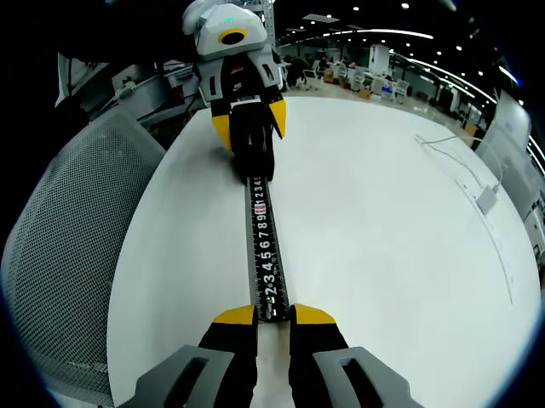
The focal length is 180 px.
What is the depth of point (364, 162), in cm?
22.2
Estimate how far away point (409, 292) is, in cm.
11.6
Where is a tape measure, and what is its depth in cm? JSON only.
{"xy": [271, 301], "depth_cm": 11.7}
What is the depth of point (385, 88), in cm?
267.6
